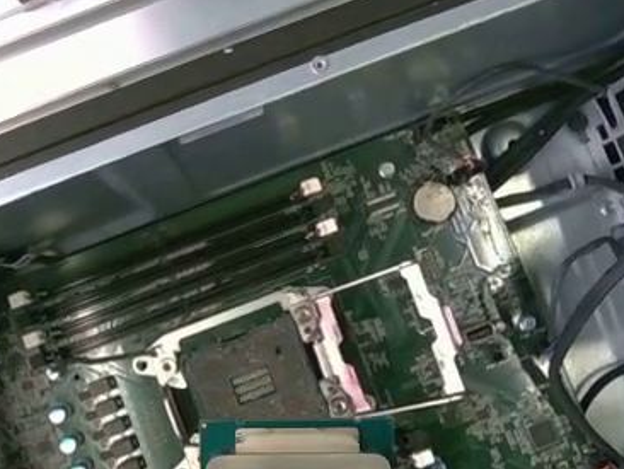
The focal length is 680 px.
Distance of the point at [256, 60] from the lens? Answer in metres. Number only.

0.187

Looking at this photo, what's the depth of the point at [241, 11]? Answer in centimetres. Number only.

36.5

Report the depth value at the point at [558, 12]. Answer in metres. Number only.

0.237

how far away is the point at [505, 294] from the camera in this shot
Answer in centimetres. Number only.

33.5

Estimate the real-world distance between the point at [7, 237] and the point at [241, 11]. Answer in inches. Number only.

7.0

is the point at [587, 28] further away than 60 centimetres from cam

Nope

